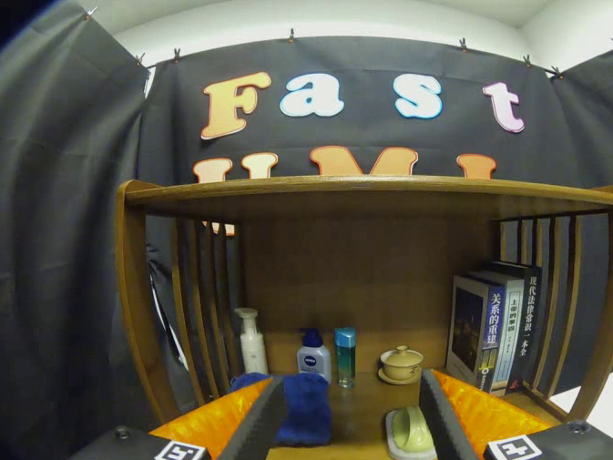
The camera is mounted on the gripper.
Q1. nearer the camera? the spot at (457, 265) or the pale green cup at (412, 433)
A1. the pale green cup at (412, 433)

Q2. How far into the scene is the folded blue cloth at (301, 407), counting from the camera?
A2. 35.3cm

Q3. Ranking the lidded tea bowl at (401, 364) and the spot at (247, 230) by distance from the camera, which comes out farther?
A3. the spot at (247, 230)

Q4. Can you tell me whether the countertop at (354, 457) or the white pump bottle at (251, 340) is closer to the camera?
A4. the countertop

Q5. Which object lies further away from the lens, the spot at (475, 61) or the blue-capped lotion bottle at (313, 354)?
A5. the spot at (475, 61)

